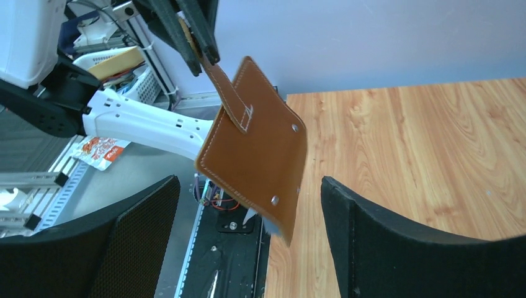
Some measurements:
1. Lateral shift needed to align the end effector with the brown cover located at <263, 135>?
right 0.3in
2. How far in front of the end effector tip, along its axis, is the brown cover located at <263, 135>?
around 2.1in
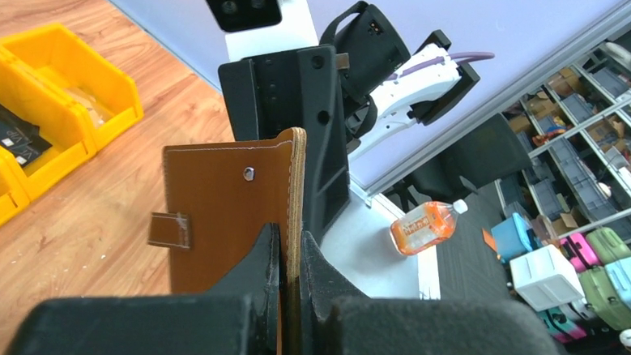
3. Lateral shift needed to align the end effector with the card holder located at <233, 181>?
left 1.1in
4. How far in front of the end effector tip, along its axis, is the card holder located at <233, 181>?
around 1.1in
